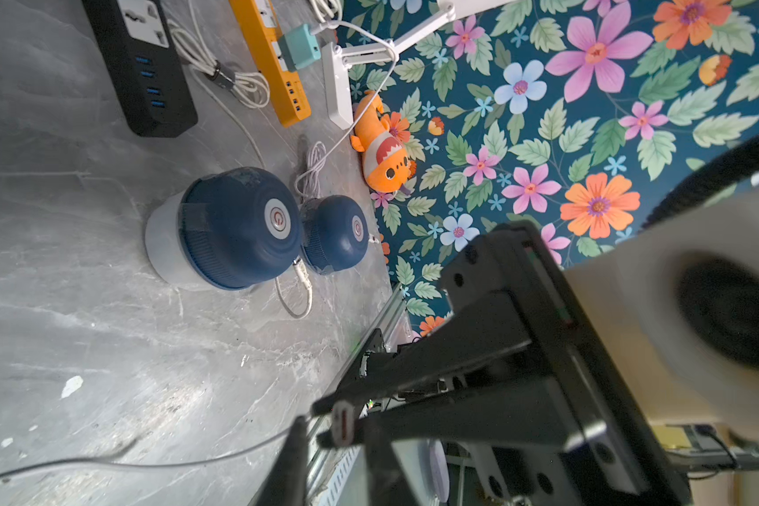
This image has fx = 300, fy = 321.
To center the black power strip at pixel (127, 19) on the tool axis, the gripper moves 16.6 centimetres left and 14.2 centimetres up.
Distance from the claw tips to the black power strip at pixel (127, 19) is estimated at 31.2 centimetres.
